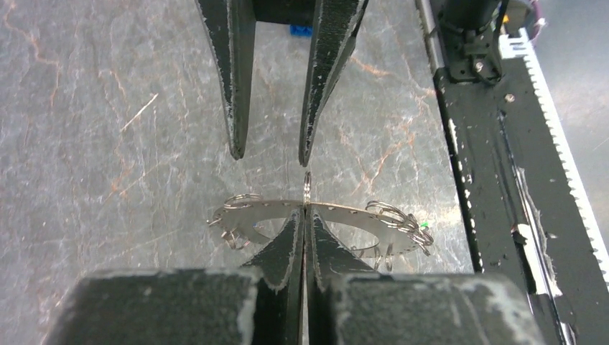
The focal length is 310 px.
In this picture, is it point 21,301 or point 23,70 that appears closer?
point 21,301

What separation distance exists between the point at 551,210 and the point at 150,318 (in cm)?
40.7

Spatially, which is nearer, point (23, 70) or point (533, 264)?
point (533, 264)

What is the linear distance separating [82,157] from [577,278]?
57.3 centimetres

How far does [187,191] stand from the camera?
366 millimetres

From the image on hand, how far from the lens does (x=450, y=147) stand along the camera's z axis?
36.8 cm

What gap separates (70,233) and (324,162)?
30.6cm

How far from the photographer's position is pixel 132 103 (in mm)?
417

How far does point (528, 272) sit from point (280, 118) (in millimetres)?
319

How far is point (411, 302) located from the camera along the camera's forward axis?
0.100 ft

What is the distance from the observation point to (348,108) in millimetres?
393

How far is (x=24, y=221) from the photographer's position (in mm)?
366

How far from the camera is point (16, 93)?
436 mm

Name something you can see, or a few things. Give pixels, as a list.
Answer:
- keyring [307,188]

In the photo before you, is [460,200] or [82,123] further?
[82,123]

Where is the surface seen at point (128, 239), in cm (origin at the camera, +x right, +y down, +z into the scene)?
(-20.6, 7.5, 35.0)

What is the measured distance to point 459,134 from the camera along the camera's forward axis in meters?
0.37

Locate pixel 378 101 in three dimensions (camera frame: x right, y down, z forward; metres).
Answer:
(0.087, -0.091, 0.394)
